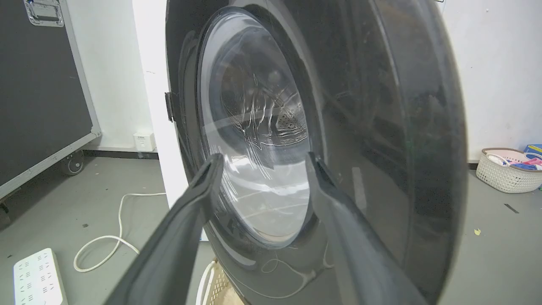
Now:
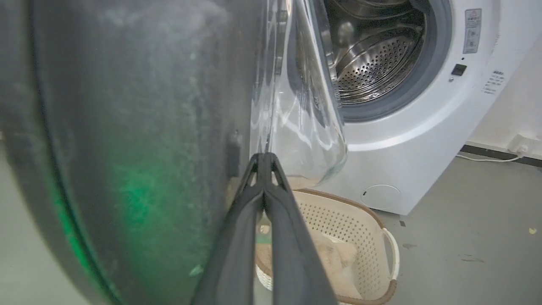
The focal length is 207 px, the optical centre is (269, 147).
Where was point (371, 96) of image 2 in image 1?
[303, 138]
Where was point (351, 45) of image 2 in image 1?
[283, 90]
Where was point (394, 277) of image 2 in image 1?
out of view
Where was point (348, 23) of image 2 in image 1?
[276, 72]
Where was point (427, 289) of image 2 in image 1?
out of view
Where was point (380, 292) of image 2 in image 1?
out of view
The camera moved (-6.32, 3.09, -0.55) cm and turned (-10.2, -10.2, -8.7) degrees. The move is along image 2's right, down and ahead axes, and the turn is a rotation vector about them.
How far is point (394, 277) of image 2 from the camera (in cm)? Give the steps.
In image 1: out of view, so can't triangulate
Depth by eye ≈ 38.0 cm
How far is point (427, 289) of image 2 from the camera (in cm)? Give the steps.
In image 1: out of view, so can't triangulate
Depth by eye ≈ 51.5 cm
